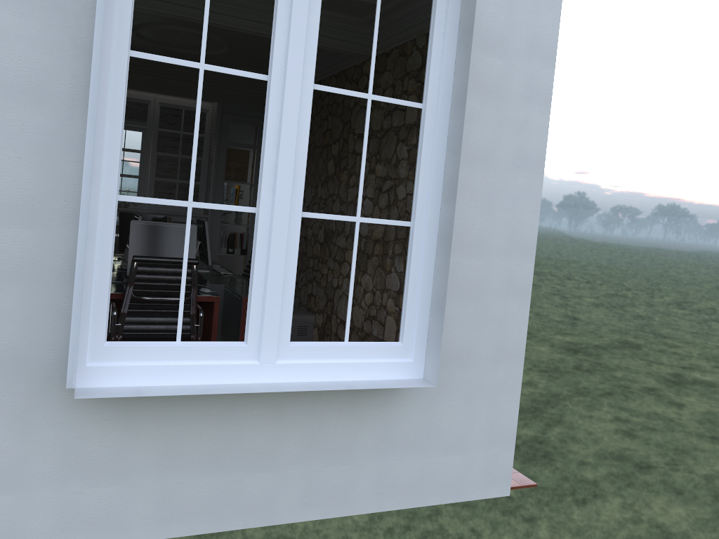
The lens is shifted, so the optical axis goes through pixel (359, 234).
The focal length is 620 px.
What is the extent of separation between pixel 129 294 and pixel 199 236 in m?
1.94

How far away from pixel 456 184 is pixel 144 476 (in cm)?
182

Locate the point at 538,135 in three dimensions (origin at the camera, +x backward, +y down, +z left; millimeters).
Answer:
(-3270, -524, -940)

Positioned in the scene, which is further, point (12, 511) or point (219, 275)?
point (219, 275)

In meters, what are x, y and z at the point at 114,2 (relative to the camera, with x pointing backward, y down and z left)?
(-2.27, -0.85, 0.90)

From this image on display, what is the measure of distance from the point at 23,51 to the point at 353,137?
3557mm

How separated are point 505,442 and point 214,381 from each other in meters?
1.67

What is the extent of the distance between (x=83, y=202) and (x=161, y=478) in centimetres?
120

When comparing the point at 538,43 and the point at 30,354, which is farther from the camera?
the point at 538,43

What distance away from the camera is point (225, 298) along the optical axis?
200 inches

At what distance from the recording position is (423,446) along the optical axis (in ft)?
10.2

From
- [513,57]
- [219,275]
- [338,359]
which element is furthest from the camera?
[219,275]

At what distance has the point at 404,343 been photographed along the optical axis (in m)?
2.89

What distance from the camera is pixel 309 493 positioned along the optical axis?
9.47 ft

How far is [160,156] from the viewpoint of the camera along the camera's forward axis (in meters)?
8.08

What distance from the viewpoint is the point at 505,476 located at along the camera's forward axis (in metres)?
3.35

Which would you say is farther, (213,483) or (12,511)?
(213,483)

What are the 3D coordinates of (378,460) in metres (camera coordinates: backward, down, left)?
(-3.02, 1.10, -0.09)

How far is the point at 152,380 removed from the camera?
2426 mm

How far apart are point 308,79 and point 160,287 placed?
2100mm

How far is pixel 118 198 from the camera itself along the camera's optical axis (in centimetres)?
236

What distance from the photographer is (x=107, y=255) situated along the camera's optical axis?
2.34 meters

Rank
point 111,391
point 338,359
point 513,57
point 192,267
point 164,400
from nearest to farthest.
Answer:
point 111,391 < point 164,400 < point 338,359 < point 513,57 < point 192,267
